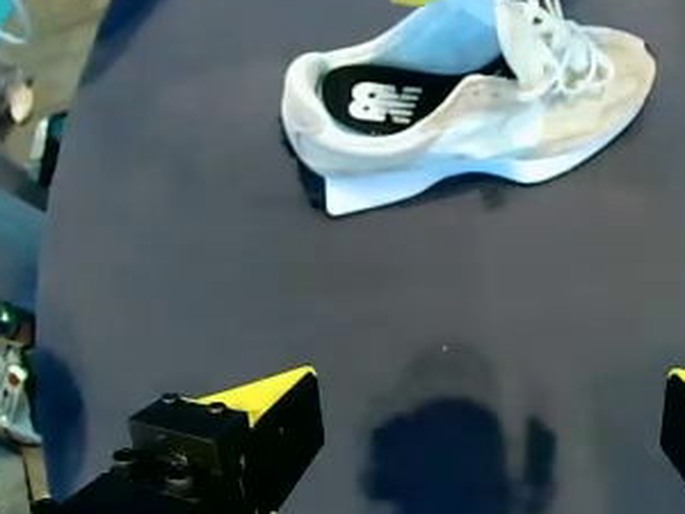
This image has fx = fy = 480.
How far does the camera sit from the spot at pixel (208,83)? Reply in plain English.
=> Measured from the camera, the spot at pixel (208,83) is 43.5 cm away.
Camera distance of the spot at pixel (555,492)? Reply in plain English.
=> The z-distance from the camera to the spot at pixel (555,492) is 29.0 cm.
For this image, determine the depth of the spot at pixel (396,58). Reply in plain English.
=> The spot at pixel (396,58) is at a depth of 31.4 cm.
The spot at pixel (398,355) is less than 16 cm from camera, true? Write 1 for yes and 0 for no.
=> 0
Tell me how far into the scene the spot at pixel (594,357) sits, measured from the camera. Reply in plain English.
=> The distance from the camera to the spot at pixel (594,357) is 30.5 cm.
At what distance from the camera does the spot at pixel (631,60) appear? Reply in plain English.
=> The estimated depth of the spot at pixel (631,60) from the camera is 28.7 cm.
